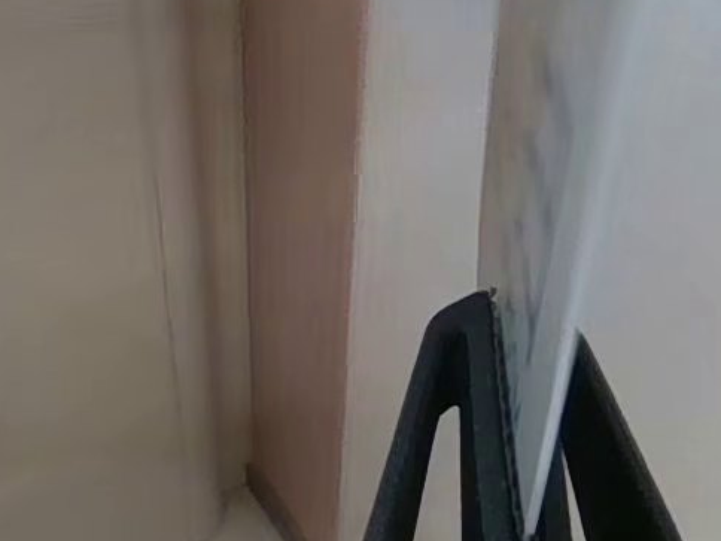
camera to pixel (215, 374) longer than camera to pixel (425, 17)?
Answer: yes
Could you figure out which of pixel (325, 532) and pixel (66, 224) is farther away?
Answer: Pixel (325, 532), it's more distant.
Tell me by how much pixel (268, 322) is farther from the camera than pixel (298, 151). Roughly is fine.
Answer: Looks like 0.20 m.
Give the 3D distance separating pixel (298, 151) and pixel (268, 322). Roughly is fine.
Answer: 0.25 m or so.
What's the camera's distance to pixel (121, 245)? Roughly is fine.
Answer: It's about 0.89 m away.
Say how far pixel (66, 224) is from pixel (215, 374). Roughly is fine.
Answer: The distance is about 0.28 m.
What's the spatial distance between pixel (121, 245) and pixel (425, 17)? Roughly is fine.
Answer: About 0.49 m.
